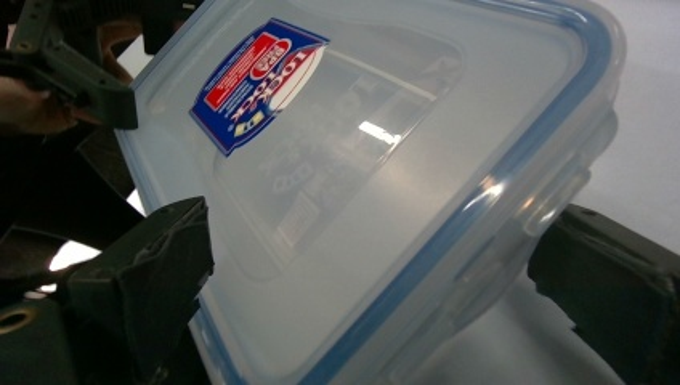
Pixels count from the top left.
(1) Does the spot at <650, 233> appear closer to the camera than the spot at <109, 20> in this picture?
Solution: yes
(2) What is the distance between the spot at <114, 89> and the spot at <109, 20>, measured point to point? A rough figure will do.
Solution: approximately 3 inches
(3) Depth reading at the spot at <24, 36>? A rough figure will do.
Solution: approximately 6 inches
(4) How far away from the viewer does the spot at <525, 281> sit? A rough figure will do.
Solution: approximately 5 inches
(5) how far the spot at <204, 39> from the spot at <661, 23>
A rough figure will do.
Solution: approximately 8 inches
